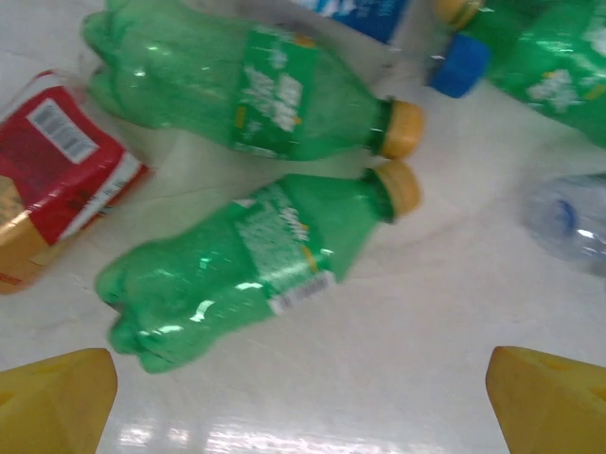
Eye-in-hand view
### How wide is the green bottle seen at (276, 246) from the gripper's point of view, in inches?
2.2 in

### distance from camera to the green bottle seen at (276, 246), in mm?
160 mm

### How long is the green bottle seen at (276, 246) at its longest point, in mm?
159 mm

